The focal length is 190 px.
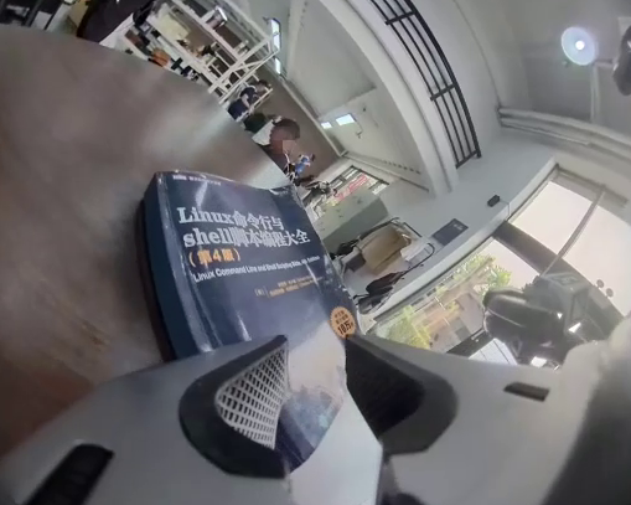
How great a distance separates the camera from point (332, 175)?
5169mm

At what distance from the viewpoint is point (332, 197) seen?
204.73 inches

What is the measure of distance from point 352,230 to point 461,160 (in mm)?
2453

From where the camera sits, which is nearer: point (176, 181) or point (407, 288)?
point (176, 181)

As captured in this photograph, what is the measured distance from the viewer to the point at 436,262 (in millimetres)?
2208

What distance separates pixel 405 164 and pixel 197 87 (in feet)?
13.147

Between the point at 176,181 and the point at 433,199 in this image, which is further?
the point at 433,199

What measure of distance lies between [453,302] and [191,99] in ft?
9.981

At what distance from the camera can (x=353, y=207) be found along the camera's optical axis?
3.462 metres

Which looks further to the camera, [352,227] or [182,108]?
[352,227]

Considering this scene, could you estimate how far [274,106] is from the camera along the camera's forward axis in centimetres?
457.4

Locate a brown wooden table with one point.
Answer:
[25,197]

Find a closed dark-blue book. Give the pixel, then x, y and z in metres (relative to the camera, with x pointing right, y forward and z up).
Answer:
(236, 258), at (-0.067, 0.151, -0.006)

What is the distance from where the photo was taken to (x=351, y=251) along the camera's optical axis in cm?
291.7

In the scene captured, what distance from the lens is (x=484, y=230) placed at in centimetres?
202.7

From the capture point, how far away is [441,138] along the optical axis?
217.0 cm

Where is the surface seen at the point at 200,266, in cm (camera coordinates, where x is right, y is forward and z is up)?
(-8.3, 12.3, -1.1)

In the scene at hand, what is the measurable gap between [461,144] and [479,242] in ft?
6.007

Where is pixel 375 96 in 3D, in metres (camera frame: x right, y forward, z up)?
(1.002, 2.465, 2.584)
